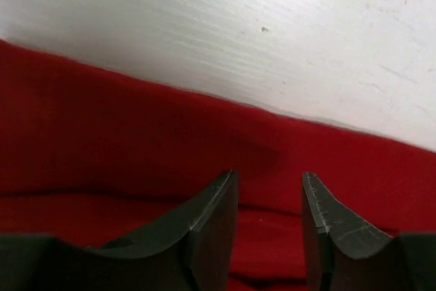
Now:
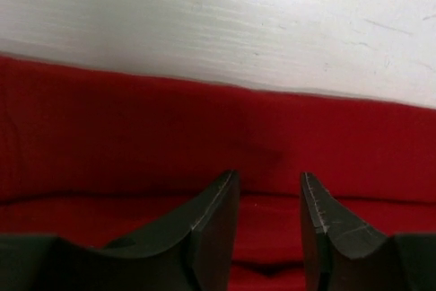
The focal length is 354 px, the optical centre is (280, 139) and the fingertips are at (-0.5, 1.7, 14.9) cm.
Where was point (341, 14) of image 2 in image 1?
[361, 58]
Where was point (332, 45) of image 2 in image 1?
[348, 83]
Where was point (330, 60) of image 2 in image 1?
[344, 95]
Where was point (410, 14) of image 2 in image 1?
[417, 65]
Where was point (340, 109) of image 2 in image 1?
[346, 139]
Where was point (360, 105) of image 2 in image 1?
[362, 138]
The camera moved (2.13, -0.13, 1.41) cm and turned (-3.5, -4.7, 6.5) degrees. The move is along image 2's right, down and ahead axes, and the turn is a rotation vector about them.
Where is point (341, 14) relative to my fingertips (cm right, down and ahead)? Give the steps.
Match in image 1: (361, 58)
Lens distortion: small
With the camera's turn undone = (361, 58) rotated by (3.5, 4.7, -6.5) degrees = (382, 22)
Shift in x = 382 - 341 = 41 px
Pixels from centre = 382 - 280 = 102 px
Depth = (focal length * move right - pixels from centre * move ahead) / shift = (354 * 2.13 - 102 * 1.41) / 41 = (754.02 - 143.82) / 41 = 610.2 / 41 = 14.9 cm
Right of the camera = (x - centre x) * depth / focal length = (341 - 280) * 14.9 / 354 = 2.6 cm
Down from the camera = (y - centre y) * depth / focal length = (14 - 139) * 14.9 / 354 = -5.3 cm
Offset = (right, down, depth) - fingertips = (2.6, -5.3, 14.9) - (-0.5, 1.7, 14.9) = (3.1, -7.0, 0.0) cm
Between the fingers? no
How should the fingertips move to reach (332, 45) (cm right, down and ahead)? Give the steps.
Match in image 1: (348, 83)
Lens distortion: small
With the camera's turn undone = (348, 83) rotated by (3.5, 4.7, -6.5) degrees = (371, 50)
Shift in x = 371 - 332 = 39 px
Pixels from centre = 371 - 280 = 91 px
Depth = (focal length * move right - pixels from centre * move ahead) / shift = (354 * 2.13 - 91 * 1.41) / 39 = (754.02 - 128.31) / 39 = 625.71 / 39 = 16.0 cm
Right of the camera = (x - centre x) * depth / focal length = (332 - 280) * 16.0 / 354 = 2.4 cm
Down from the camera = (y - centre y) * depth / focal length = (45 - 139) * 16.0 / 354 = -4.2 cm
Offset = (right, down, depth) - fingertips = (2.4, -4.2, 16.0) - (-0.5, 1.7, 14.9) = (2.9, -5.9, 1.1) cm
Between the fingers? no
